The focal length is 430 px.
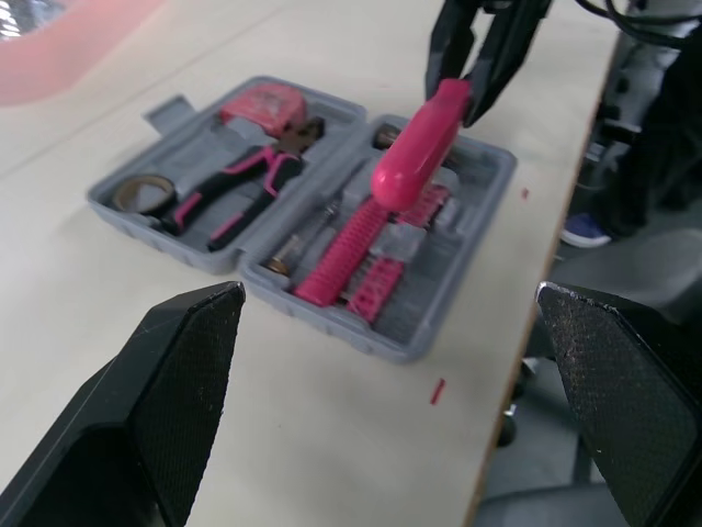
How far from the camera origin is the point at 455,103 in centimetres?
20.0

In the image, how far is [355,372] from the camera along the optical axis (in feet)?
0.726

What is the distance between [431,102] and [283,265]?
0.121 metres

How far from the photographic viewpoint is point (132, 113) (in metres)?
0.369

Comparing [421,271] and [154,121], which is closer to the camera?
[421,271]

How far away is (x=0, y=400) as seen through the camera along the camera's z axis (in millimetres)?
204

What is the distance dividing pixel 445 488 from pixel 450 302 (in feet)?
0.317

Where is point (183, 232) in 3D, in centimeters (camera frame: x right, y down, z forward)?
(-10.8, -2.0, 27.5)

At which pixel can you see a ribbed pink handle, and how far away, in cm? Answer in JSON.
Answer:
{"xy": [349, 247], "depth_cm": 26.0}

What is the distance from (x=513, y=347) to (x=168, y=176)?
25.7 cm

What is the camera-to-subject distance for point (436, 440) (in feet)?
0.665

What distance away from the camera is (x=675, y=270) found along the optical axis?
0.359 metres

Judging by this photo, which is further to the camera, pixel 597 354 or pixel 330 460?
pixel 330 460

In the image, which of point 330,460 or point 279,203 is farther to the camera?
point 279,203

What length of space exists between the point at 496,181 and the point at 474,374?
0.151 meters

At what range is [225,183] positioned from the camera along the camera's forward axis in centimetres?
30.1

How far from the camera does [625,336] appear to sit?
7.1cm

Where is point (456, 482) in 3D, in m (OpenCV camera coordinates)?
(0.047, 0.099, 0.192)
